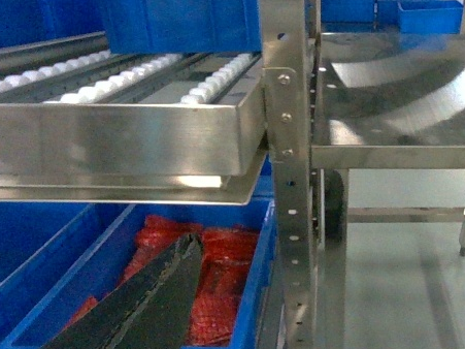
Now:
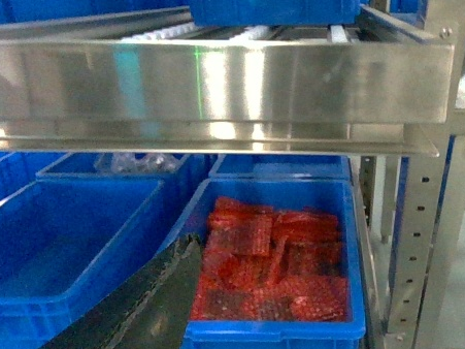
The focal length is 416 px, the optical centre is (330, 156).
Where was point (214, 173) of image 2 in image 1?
hidden
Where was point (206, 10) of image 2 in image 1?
[120, 39]
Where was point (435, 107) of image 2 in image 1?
[232, 162]
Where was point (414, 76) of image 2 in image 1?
[207, 135]
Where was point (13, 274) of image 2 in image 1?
out of view
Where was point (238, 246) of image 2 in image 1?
hidden
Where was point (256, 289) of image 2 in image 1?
hidden
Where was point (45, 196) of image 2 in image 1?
out of view
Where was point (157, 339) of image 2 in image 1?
on the gripper
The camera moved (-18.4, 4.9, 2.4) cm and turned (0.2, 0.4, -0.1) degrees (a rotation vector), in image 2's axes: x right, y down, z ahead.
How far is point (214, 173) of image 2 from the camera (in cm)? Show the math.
Same point in image 1: hidden, so can't triangulate
Depth ≈ 101.2 cm
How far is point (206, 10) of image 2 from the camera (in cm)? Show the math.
Same point in image 1: (120, 39)
Lens distortion: small
Without the rotation = (120, 39) rotated by (-0.2, -0.4, 0.1) degrees = (117, 40)
Parallax in x = 117 - 206 = -89 px
Pixels from centre = 117 - 330 = -213 px
Depth = (focal length · move right - pixels from centre · move ahead) / parallax = (416 · (-18.4) - (-213) · 2.4) / (-89) = (-7654.4 - (-511.2)) / (-89) = -7143.2 / (-89) = 80.3 cm
